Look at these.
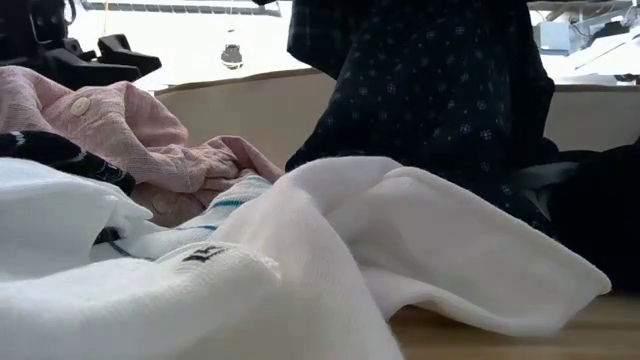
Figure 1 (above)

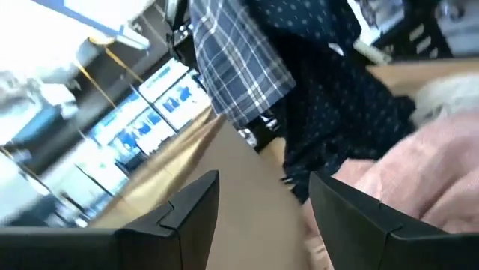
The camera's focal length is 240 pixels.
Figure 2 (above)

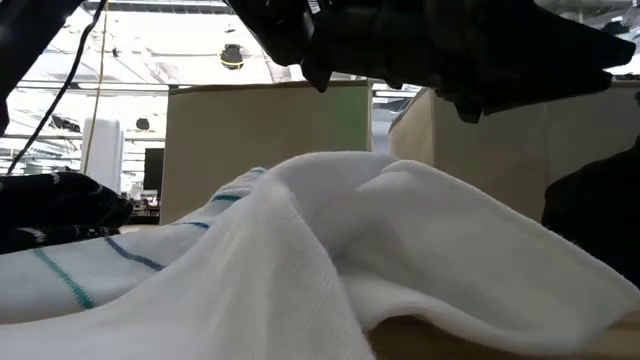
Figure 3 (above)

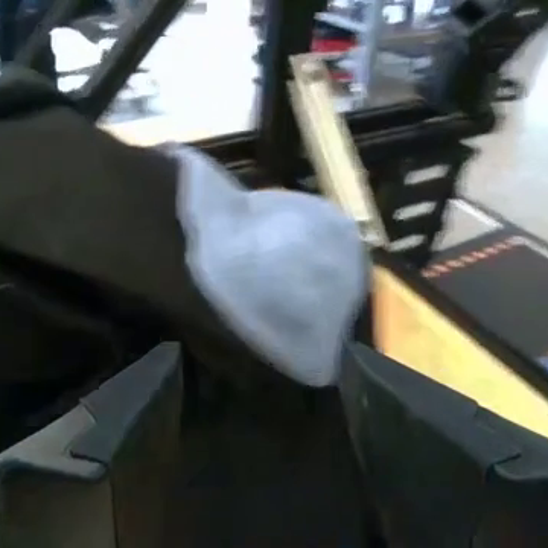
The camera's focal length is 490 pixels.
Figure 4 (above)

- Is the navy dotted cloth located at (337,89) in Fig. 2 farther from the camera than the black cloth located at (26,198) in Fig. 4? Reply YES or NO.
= YES
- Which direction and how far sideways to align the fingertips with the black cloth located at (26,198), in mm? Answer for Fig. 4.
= left: 61
